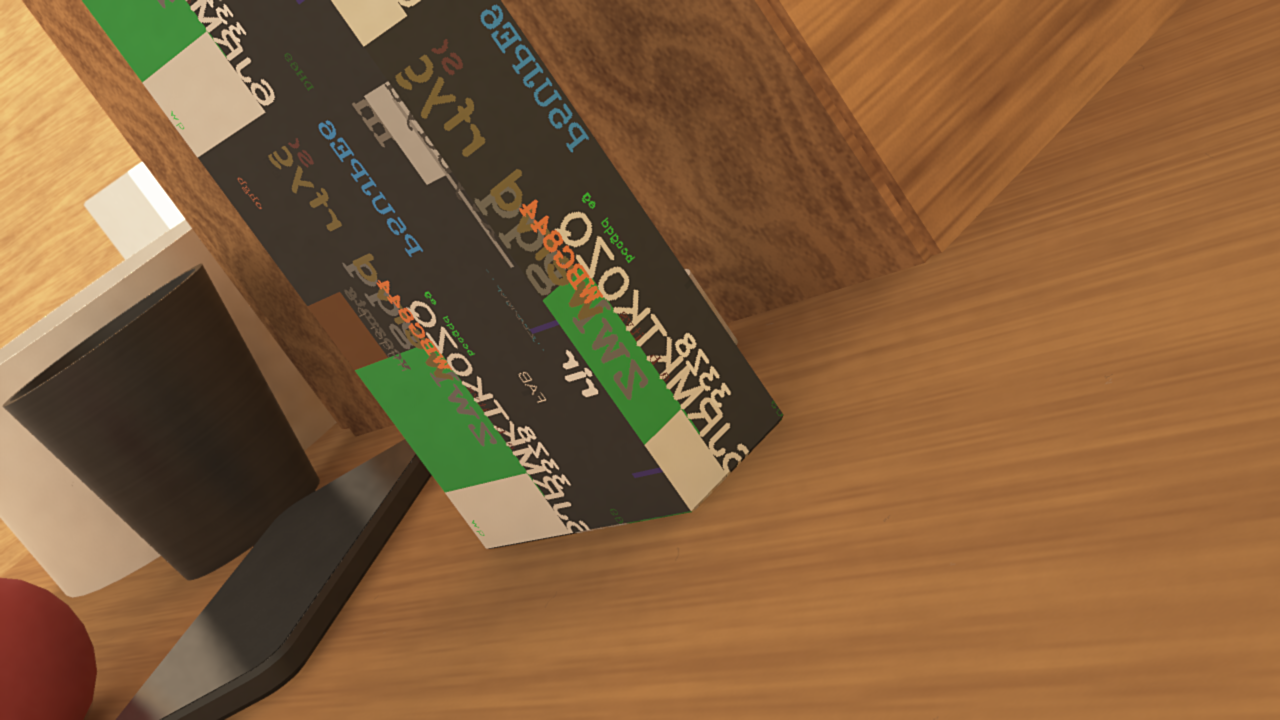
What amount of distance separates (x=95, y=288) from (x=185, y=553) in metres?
0.26

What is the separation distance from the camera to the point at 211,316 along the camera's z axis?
66.5 cm

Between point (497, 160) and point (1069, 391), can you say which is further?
point (497, 160)

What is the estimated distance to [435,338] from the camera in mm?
441

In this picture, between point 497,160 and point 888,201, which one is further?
point 888,201

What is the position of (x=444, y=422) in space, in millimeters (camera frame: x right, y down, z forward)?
(-46, 15, 462)

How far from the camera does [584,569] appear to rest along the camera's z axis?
42.9 centimetres

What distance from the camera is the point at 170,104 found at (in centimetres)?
45.4

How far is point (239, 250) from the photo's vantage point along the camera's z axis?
69.9 cm

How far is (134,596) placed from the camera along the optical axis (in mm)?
719

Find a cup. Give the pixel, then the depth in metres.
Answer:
(172, 426), 0.650 metres

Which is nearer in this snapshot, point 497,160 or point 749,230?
point 497,160

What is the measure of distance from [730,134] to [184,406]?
24.7 centimetres

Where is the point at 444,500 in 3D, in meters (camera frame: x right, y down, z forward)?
(-0.056, 0.040, 0.560)

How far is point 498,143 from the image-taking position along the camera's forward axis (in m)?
0.41

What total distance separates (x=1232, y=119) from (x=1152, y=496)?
0.16 metres

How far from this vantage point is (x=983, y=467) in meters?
0.34

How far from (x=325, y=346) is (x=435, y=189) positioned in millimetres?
306
